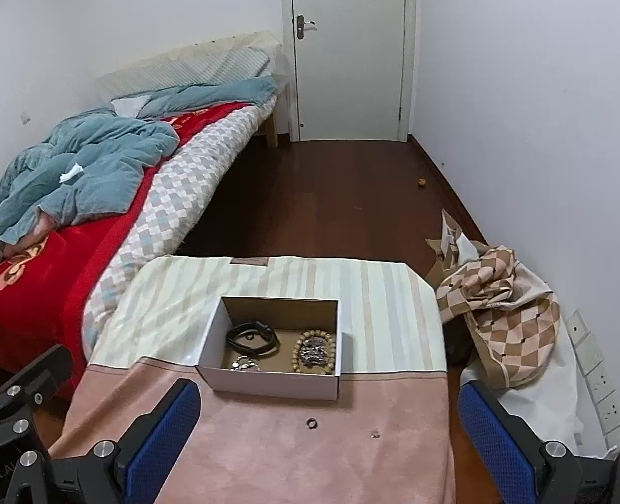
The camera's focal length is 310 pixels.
Question: If I'm looking through this camera, how far away is the surface at (355, 31) in feet?
Answer: 5.9

Question: If I'm looking through this camera, how far away is the surface at (471, 115) in feet?
Answer: 4.0

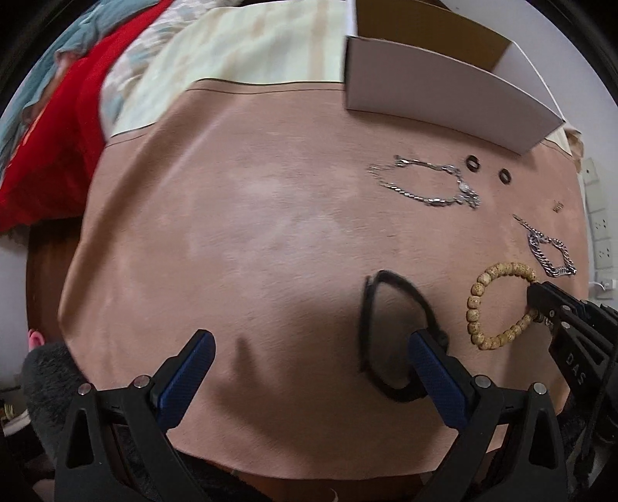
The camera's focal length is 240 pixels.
Question: If I'm looking through this camera, how far away is the surface at (182, 118) in feet?
Answer: 0.5

Question: If I'm looking through this camera, how far away is the surface at (277, 372) in feet?
Answer: 0.5

